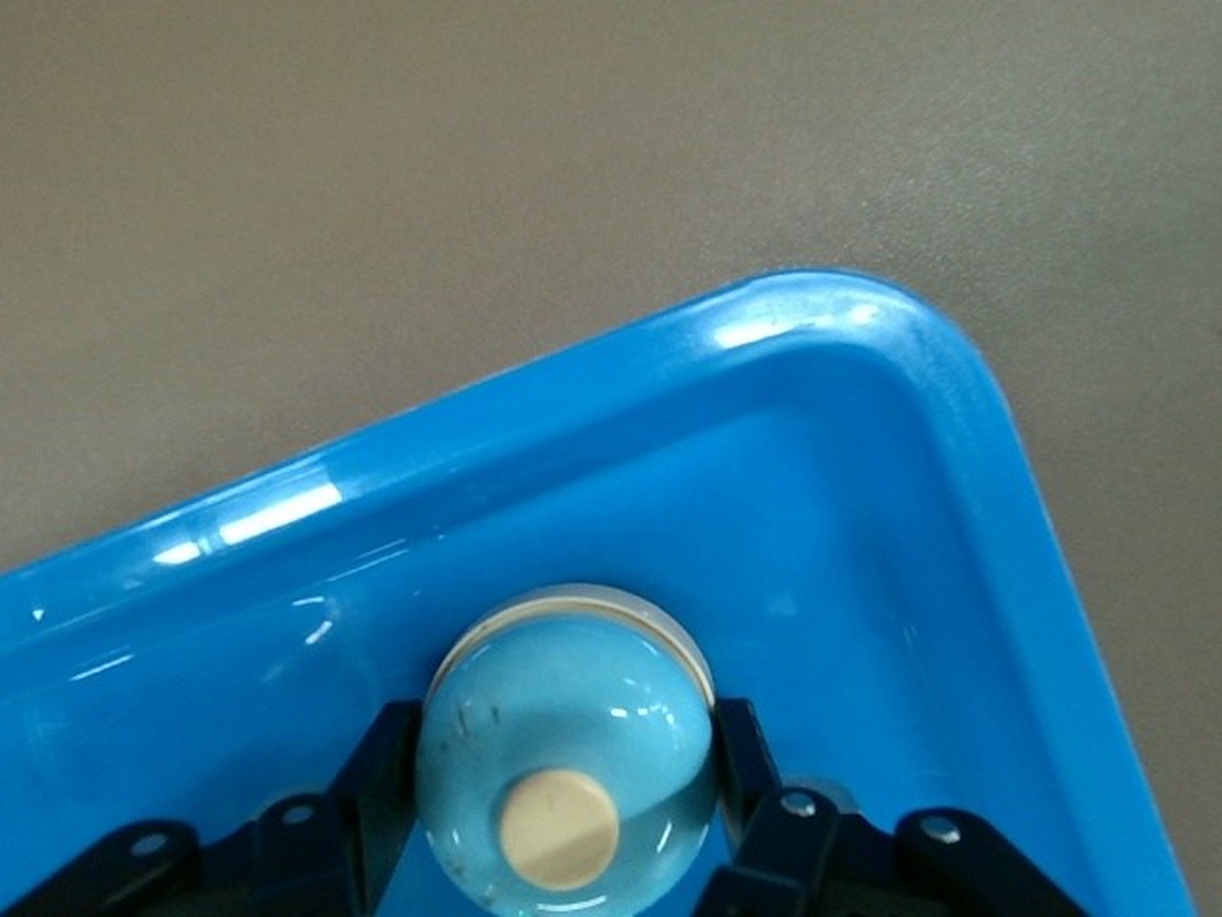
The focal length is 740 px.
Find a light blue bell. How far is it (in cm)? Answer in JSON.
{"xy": [568, 715], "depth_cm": 12.7}
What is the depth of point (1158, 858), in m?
0.130
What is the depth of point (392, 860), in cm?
13.2
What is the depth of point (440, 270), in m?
0.165
